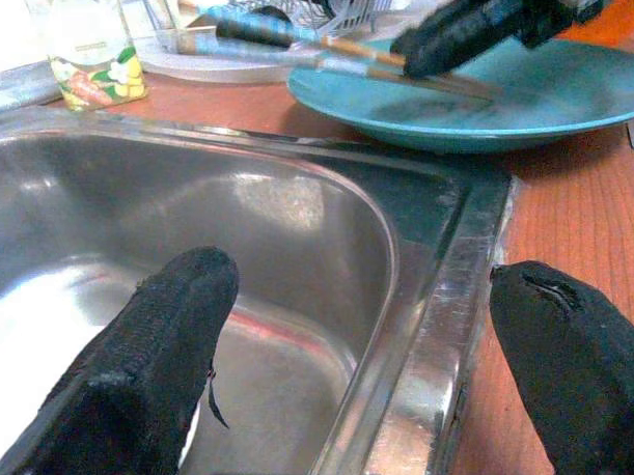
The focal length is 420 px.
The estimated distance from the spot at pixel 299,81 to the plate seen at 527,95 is 16.0 cm.
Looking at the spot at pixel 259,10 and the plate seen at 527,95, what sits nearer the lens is the plate seen at 527,95.
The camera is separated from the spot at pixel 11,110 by 39.1 cm.
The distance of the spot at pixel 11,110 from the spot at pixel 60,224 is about 12.1 cm.
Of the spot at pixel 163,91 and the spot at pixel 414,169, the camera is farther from the spot at pixel 163,91.
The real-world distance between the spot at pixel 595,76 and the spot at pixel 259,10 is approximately 28.8 cm.
